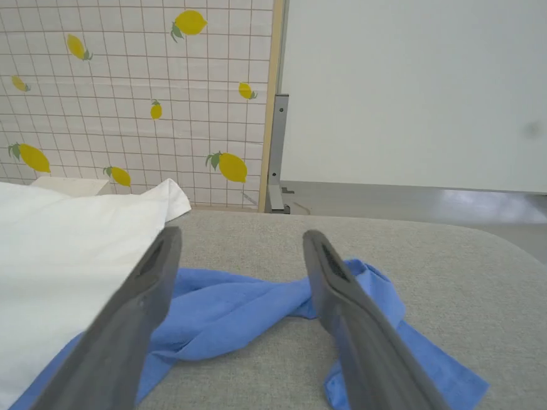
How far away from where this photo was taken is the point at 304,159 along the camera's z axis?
3.444ft

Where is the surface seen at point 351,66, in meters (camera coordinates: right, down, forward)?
(0.215, -0.387, 0.902)

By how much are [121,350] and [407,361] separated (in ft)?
0.192

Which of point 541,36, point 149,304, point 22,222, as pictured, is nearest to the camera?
point 149,304

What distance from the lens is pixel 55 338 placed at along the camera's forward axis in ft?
0.636

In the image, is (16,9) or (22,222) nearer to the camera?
(22,222)

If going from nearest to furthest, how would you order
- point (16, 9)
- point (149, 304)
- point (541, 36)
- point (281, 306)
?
point (149, 304)
point (281, 306)
point (16, 9)
point (541, 36)

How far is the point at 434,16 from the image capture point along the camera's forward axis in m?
0.846

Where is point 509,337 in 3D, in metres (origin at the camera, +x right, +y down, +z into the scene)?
(0.204, 0.116, 0.289)

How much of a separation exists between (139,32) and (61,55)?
0.211 m

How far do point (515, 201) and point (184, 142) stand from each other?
129.3cm

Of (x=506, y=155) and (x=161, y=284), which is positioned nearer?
(x=161, y=284)

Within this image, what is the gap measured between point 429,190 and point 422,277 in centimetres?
103.6

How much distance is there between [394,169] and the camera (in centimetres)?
108.5

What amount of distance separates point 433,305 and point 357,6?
2.620 ft

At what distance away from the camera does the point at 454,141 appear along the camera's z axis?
1.042 metres

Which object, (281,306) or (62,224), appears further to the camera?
(62,224)

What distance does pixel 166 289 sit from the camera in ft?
0.273

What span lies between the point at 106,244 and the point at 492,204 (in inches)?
55.88

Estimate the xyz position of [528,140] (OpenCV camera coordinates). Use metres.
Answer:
(0.791, -0.200, 1.052)

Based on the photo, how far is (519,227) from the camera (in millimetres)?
1186

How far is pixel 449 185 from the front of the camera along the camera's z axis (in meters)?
1.128

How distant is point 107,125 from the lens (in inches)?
30.87
